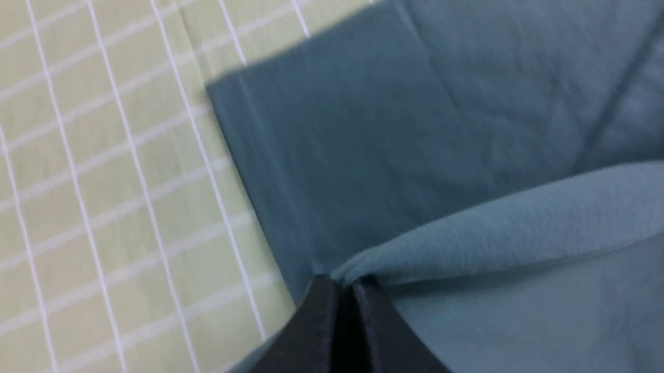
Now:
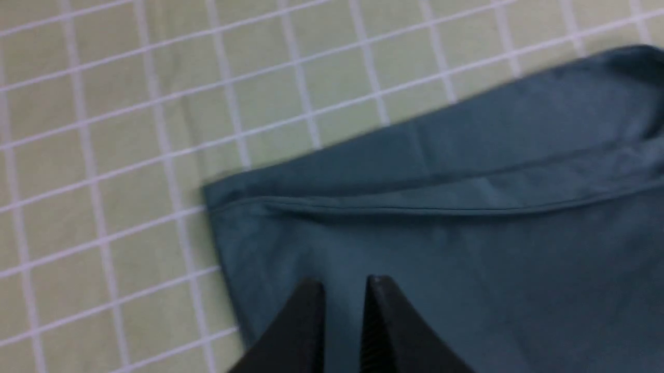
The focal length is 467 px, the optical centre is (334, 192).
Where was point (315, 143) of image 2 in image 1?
[305, 30]
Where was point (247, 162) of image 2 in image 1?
[242, 57]
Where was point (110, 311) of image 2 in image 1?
[138, 200]
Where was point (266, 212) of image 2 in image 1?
[262, 99]
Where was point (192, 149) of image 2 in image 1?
[193, 51]
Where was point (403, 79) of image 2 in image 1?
out of view
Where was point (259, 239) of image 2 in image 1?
[256, 123]
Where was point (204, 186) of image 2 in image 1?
[208, 87]
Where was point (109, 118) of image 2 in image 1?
[125, 37]
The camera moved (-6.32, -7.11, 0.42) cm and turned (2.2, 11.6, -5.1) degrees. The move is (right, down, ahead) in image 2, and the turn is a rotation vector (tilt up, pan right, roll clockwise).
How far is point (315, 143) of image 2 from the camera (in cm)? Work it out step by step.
In image 1: (305, 30)
Lens distortion: small
Without the rotation = (305, 30) rotated by (-2.2, -11.6, 5.1) degrees = (223, 39)
Parallax in y = 39 - 143 = -104 px
Pixels from centre = 39 - 192 = -153 px
Depth = (focal length × move down - pixels from centre × move ahead) / parallax = (467 × (-7.11) - (-153) × 0.42) / (-104) = (-3320.37 - (-64.26)) / (-104) = -3256.11 / (-104) = 31.3 cm
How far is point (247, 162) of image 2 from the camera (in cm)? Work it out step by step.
In image 1: (242, 57)
Lens distortion: small
Without the rotation = (242, 57) rotated by (-2.2, -11.6, 5.1) degrees = (153, 56)
Parallax in y = 56 - 162 = -106 px
Pixels from centre = 56 - 192 = -136 px
Depth = (focal length × move down - pixels from centre × move ahead) / parallax = (467 × (-7.11) - (-136) × 0.42) / (-106) = (-3320.37 - (-57.12)) / (-106) = -3263.25 / (-106) = 30.8 cm
